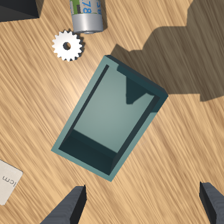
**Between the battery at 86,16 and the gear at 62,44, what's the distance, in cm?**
roughly 3.9 cm

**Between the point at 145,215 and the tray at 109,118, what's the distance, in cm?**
roughly 13.2 cm

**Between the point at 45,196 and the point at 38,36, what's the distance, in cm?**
roughly 17.9 cm

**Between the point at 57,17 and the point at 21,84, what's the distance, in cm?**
roughly 7.6 cm

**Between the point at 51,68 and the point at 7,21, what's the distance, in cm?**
roughly 5.5 cm

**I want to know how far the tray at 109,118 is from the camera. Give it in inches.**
roughly 9.1 in

